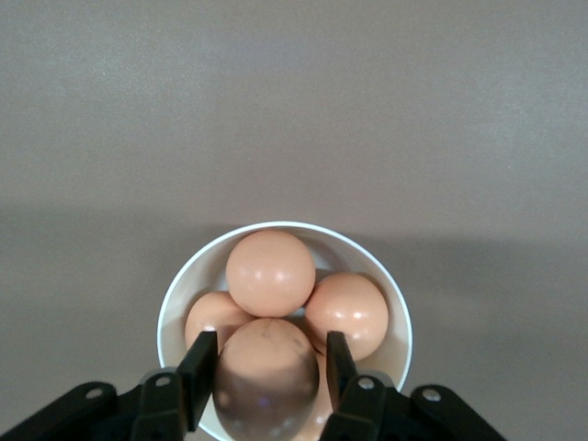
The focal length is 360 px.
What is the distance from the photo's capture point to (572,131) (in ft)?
0.625

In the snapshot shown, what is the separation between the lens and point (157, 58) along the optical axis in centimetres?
18.6

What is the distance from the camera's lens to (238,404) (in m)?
0.128

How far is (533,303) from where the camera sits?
20.6 centimetres

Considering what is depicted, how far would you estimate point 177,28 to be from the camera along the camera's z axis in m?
0.184

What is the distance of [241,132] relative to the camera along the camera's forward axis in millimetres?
192

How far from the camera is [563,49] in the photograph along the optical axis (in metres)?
0.184

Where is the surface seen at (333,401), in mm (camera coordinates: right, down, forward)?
(13, 64, 125)

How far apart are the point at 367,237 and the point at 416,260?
3.1 cm

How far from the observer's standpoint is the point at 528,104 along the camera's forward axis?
188 millimetres

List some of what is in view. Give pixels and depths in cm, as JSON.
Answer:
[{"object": "bowl", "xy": [175, 308], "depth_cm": 16.8}, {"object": "smooth orange-brown egg", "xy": [267, 375], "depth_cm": 13.0}]

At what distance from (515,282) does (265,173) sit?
0.157 m

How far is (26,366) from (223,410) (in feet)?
0.529

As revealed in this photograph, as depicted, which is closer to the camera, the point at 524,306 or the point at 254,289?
the point at 254,289

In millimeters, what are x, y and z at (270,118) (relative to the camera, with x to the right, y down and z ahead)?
(-14, -56, 191)

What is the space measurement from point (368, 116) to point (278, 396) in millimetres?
142

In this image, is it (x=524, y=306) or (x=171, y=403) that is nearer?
(x=171, y=403)
